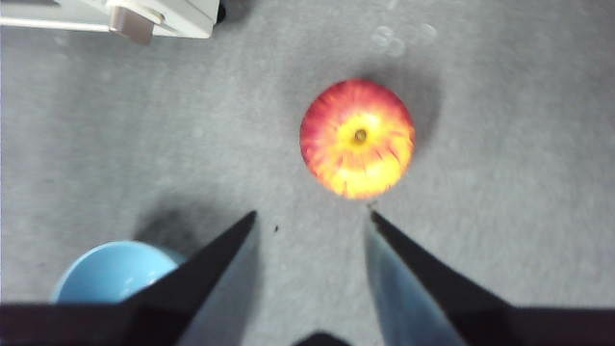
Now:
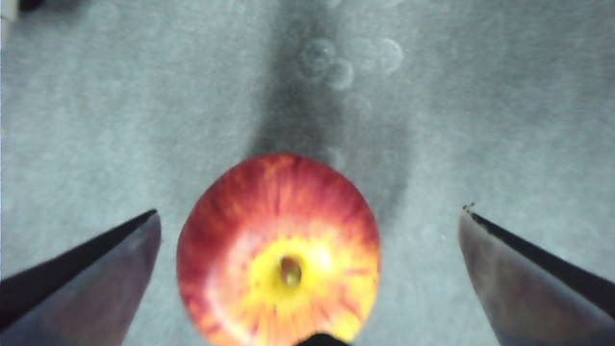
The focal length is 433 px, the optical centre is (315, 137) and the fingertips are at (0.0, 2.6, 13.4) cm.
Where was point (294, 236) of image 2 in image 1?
[361, 113]
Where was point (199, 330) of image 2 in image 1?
[311, 165]
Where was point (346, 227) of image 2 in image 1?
[391, 110]
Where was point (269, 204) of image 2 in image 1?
[349, 97]
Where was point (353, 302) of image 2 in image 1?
[395, 150]
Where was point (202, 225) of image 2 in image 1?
[314, 108]
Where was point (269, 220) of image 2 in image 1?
[348, 104]
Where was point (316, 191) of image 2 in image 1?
[373, 91]
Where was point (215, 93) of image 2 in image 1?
[319, 63]
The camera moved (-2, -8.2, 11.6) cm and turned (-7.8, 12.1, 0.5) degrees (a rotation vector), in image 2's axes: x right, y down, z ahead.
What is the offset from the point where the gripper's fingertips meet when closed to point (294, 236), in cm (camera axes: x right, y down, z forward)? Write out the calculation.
In image 1: (361, 113)
Lens distortion: small
Corrected for the turn = (361, 113) rotated by (7.8, -12.1, -0.5) degrees = (269, 53)
Shift in y = 53 - 236 = -183 px
Pixels from centre = 53 - 137 = -84 px
Depth = (focal length * move down - pixels from centre * move ahead) / shift = (433 * (-8.2) - (-84) * 11.6) / (-183) = (-3550.6 - (-974.4)) / (-183) = -2576.2 / (-183) = 14.1 cm
Right of the camera = (x - centre x) * depth / focal length = (294 - 315) * 14.1 / 433 = -0.7 cm
Down from the camera = (y - centre y) * depth / focal length = (236 - 137) * 14.1 / 433 = 3.2 cm
From the fingertips = (right, down, depth) - fingertips = (-0.7, 3.2, 14.1) - (0.0, 2.6, 13.4) = (-0.7, 0.6, 0.7) cm
Between the fingers? yes
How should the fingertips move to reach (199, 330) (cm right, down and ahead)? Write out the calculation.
In image 1: (311, 165)
Lens distortion: small
Corrected for the turn = (311, 165) rotated by (7.8, -12.1, -0.5) degrees = (218, 106)
Shift in y = 106 - 330 = -224 px
Pixels from centre = 106 - 137 = -31 px
Depth = (focal length * move down - pixels from centre * move ahead) / shift = (433 * (-8.2) - (-31) * 11.6) / (-224) = (-3550.6 - (-359.6)) / (-224) = -3191 / (-224) = 14.2 cm
Right of the camera = (x - centre x) * depth / focal length = (199 - 315) * 14.2 / 433 = -3.8 cm
Down from the camera = (y - centre y) * depth / focal length = (330 - 137) * 14.2 / 433 = 6.3 cm
From the fingertips = (right, down, depth) - fingertips = (-3.8, 6.3, 14.2) - (0.0, 2.6, 13.4) = (-3.8, 3.7, 0.8) cm
Between the fingers? no
